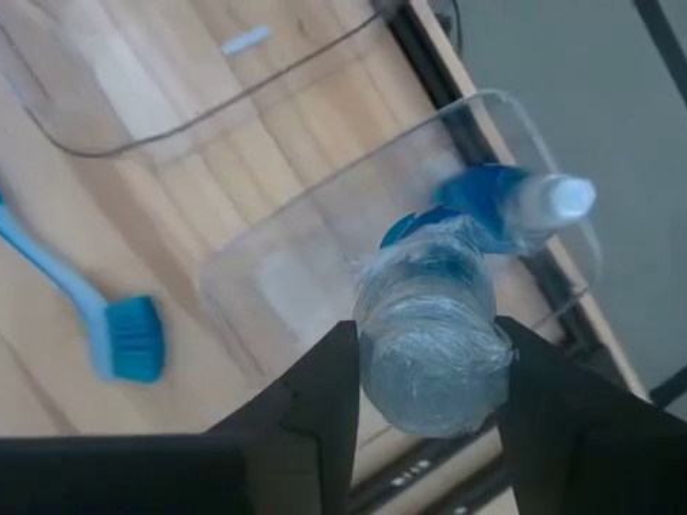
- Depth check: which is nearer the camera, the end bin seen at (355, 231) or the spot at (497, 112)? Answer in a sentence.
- Measured from the camera, the closer of the end bin seen at (355, 231) and the spot at (497, 112) is the spot at (497, 112).
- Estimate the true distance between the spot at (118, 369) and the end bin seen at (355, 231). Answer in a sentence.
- The 3D distance between the spot at (118, 369) and the end bin seen at (355, 231) comes to 209 millimetres.
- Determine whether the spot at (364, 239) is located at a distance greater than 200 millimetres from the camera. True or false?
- True
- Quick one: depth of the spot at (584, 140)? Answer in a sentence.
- In camera coordinates, the spot at (584, 140) has a depth of 1267 millimetres.
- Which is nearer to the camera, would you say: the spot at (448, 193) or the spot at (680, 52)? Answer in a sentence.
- Of the spot at (448, 193) and the spot at (680, 52), the shallower in depth is the spot at (448, 193).
